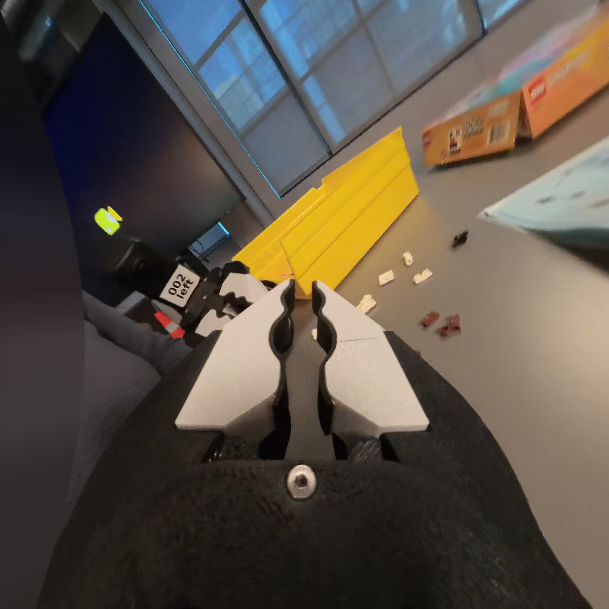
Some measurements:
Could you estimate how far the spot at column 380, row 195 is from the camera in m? 0.374
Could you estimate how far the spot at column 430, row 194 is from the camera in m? 0.399
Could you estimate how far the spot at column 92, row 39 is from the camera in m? 1.184
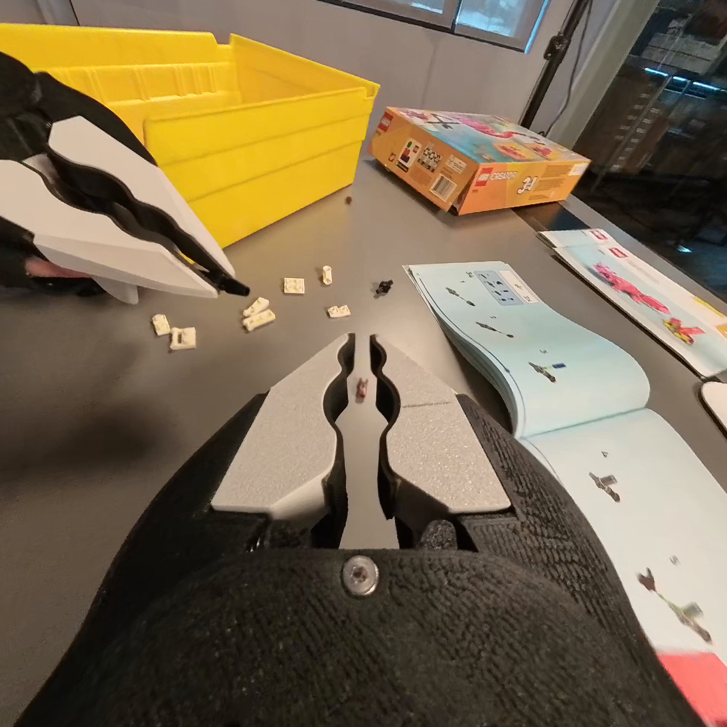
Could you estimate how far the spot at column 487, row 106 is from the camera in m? 2.733
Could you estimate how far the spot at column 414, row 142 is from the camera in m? 0.405
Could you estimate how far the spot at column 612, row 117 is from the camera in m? 2.671
